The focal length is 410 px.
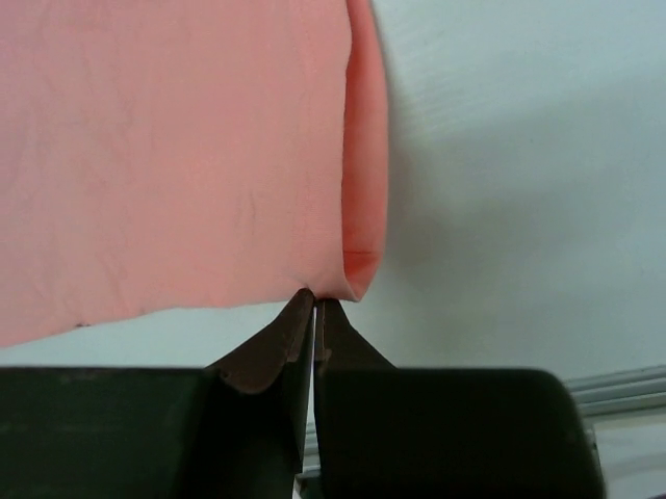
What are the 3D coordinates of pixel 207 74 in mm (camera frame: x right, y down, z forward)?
(-56, -81, 181)

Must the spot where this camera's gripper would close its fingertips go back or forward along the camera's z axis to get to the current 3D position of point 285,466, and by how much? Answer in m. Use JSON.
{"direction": "back", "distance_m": 0.079}

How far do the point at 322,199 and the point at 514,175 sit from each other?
0.089m

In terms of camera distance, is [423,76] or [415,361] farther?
[415,361]

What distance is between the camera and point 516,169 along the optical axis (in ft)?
0.601

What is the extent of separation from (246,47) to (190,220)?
0.093 m

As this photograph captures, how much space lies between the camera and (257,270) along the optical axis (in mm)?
225

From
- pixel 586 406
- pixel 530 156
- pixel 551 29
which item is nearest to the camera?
pixel 551 29

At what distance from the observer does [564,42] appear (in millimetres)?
158

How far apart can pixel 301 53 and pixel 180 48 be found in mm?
55

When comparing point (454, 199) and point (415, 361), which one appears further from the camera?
point (415, 361)

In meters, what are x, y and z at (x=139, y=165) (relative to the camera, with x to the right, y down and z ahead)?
(-0.100, -0.046, 0.209)

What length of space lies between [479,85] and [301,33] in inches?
3.04

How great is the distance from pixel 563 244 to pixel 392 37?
0.124 m

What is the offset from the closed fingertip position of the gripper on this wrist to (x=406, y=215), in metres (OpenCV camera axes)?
(0.042, -0.036, 0.051)

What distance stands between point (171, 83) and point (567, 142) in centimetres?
17.9

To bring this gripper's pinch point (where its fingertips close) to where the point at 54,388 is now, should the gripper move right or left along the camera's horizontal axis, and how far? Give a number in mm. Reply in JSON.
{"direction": "left", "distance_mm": 17}

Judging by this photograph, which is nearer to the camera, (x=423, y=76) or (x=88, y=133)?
(x=423, y=76)

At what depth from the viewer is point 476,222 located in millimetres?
197

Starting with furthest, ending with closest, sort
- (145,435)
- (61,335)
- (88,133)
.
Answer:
1. (61,335)
2. (88,133)
3. (145,435)

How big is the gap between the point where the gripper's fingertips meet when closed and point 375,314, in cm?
8.7

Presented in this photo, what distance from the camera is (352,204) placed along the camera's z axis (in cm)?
19.5

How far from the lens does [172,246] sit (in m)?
0.229

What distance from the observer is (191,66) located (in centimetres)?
18.1

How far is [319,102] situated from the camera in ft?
0.583

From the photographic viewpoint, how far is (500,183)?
18.7 cm

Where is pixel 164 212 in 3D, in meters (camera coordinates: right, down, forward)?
(-0.091, -0.023, 0.219)
